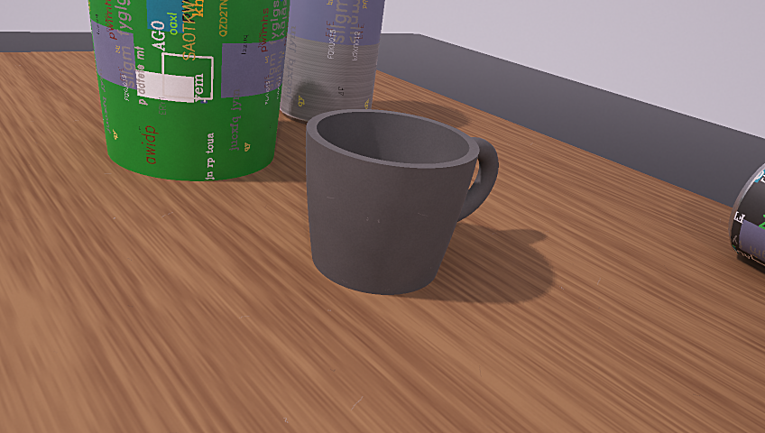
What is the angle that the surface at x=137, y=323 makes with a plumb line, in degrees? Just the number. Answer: 90
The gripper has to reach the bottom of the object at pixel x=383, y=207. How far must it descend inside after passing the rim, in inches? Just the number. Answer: 2
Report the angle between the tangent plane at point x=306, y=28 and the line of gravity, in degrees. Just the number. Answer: 0
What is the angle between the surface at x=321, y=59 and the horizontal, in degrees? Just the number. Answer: 90
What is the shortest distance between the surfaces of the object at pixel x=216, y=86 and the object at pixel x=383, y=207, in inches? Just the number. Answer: 3
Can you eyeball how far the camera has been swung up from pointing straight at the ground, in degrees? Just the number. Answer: 64
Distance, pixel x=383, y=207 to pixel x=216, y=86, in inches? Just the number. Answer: 5
